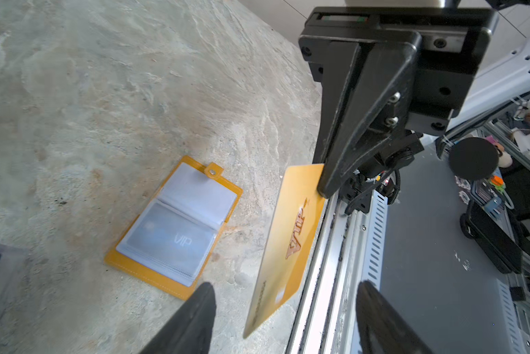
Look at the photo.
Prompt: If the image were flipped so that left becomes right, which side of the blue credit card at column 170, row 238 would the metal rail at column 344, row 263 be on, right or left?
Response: Left.

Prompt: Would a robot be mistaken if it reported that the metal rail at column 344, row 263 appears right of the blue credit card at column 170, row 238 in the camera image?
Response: No.

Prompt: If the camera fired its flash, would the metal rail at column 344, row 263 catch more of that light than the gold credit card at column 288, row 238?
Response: No.

